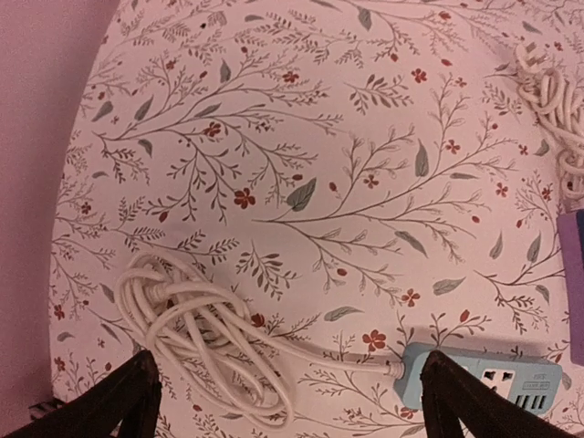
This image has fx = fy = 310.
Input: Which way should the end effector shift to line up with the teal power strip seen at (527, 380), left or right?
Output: Should be right.
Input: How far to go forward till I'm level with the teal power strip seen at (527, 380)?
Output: Roughly 4.6 centimetres.
